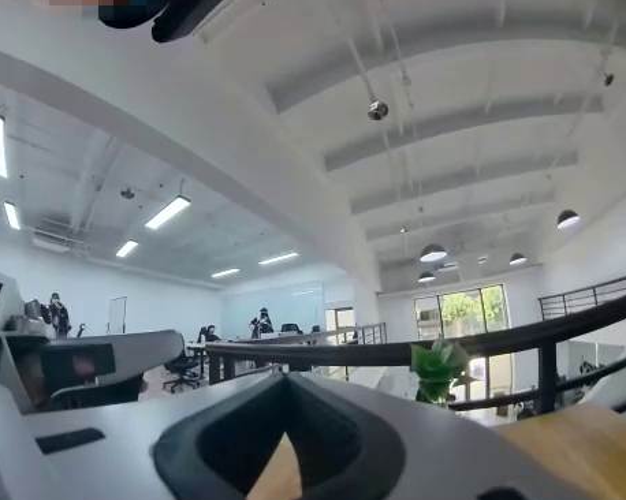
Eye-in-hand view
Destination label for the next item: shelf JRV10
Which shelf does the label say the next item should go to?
The next item should go to shelf JRV10.
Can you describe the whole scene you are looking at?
I see a bright, white-walled office with a high ceiling crossed by beams, seen through a wide, distorted lens. There are desks, office chairs and a few people on the left, with a dark railing running across the right half. Hanging lamps and a tall window with greenery outside are further back, and a dark gripper-like shape is close to me at the bottom.
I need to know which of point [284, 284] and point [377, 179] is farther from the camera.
Point [284, 284].
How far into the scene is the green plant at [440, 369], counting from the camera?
0.35 m.
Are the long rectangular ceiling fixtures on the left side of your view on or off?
They are on
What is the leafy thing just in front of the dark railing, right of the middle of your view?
A green plant
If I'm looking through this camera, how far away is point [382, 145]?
3.12 m.
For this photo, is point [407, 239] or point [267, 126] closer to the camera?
Point [267, 126].
